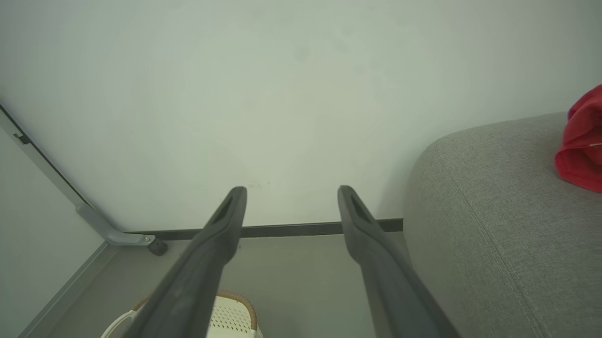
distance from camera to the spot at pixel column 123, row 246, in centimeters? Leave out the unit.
90.2
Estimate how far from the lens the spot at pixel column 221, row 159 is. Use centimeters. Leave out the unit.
59.7
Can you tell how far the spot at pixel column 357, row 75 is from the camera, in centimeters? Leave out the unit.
42.4
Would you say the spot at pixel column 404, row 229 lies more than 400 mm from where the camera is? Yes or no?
yes
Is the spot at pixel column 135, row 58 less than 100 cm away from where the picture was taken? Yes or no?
yes
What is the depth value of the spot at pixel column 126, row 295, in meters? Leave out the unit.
0.707
